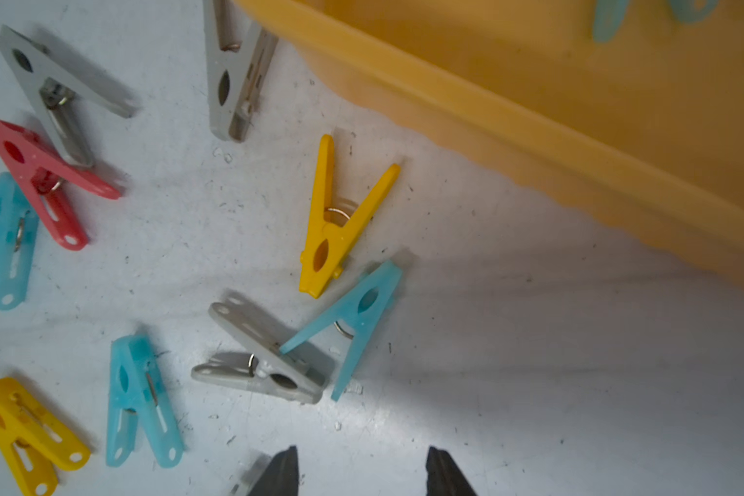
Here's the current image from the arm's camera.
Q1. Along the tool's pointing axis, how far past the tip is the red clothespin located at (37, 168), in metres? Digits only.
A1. 0.076

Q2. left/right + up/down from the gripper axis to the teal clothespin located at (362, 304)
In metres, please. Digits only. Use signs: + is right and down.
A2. -0.002, -0.024

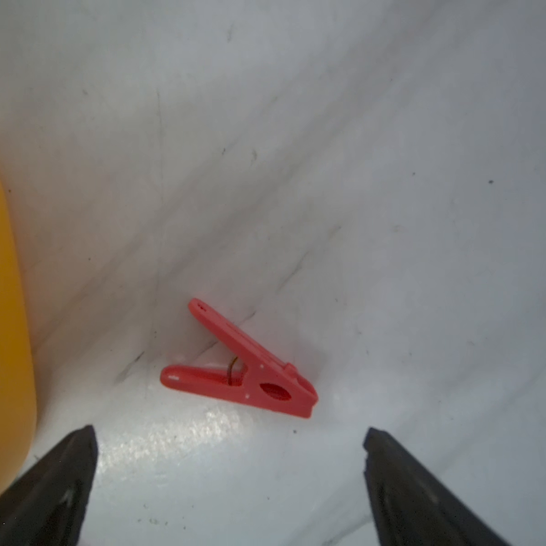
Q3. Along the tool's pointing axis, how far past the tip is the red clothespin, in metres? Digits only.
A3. 0.021

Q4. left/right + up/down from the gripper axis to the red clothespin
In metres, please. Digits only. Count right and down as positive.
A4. 0.012, -0.003

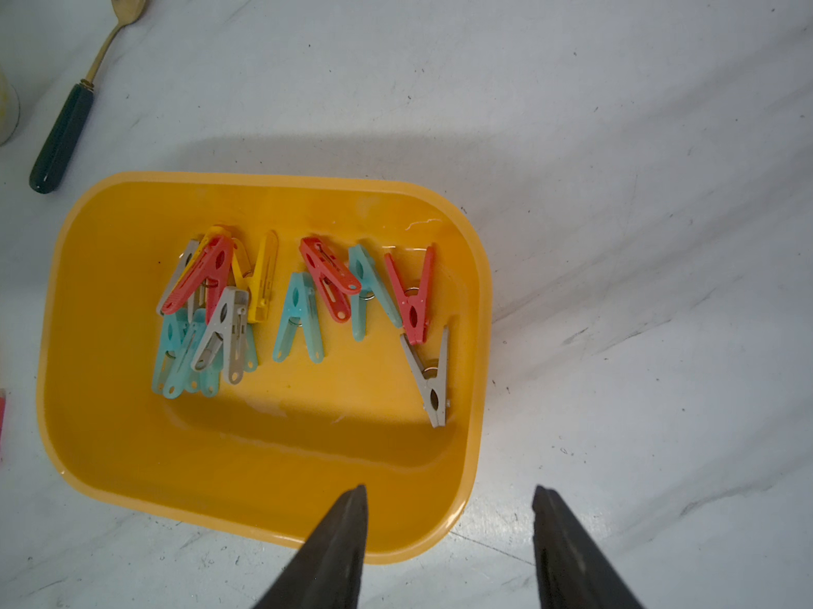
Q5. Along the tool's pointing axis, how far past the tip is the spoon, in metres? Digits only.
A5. 0.227

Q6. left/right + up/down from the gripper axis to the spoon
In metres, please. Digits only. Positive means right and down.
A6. -0.304, -0.075

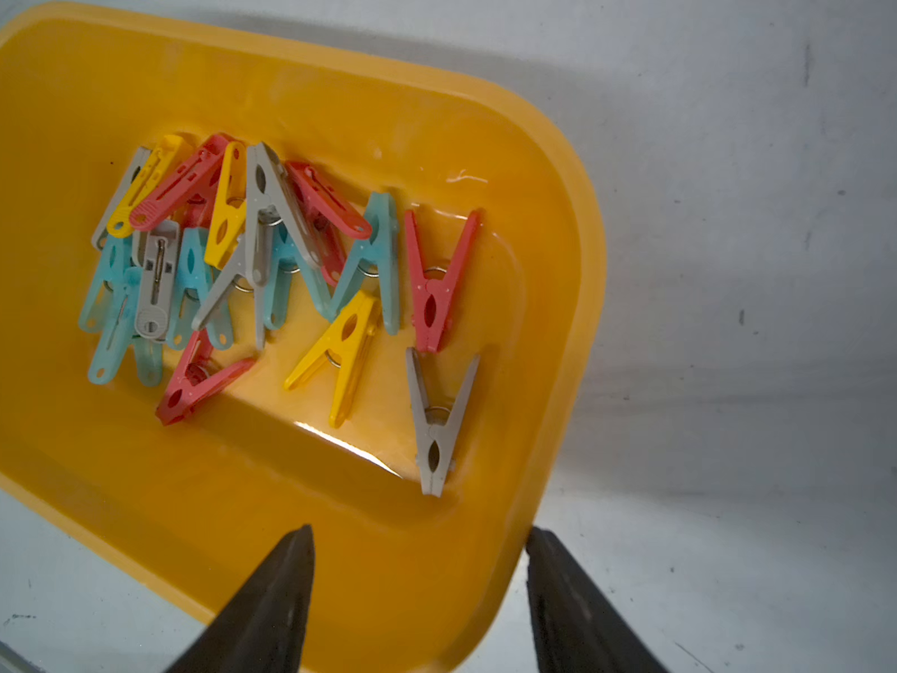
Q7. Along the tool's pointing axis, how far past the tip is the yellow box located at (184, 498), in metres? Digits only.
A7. 0.046

